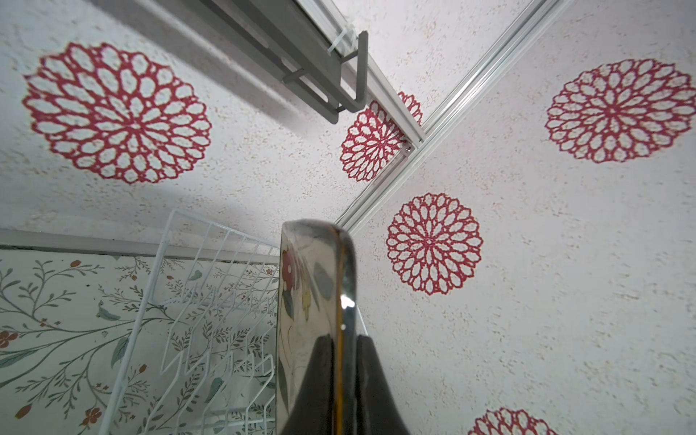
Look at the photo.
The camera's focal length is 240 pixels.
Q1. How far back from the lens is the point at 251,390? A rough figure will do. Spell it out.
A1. Three hundred forty-six millimetres.

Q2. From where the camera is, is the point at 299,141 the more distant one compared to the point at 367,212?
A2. No.

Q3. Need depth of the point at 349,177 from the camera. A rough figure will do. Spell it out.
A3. Five hundred seventy-four millimetres.

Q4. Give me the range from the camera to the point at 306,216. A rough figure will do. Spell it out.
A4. Five hundred ninety-five millimetres.

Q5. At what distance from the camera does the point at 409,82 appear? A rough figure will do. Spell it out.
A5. Four hundred sixty-five millimetres.

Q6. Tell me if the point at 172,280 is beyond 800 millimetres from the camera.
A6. No.

